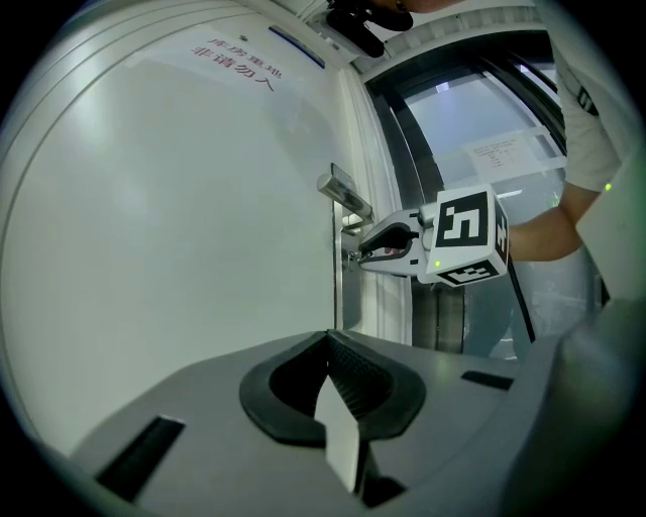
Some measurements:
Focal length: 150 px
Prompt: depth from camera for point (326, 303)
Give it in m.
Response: approx. 0.228 m

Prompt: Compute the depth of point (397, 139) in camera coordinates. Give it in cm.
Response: approx. 59.9 cm

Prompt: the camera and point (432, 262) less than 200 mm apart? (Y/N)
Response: Y

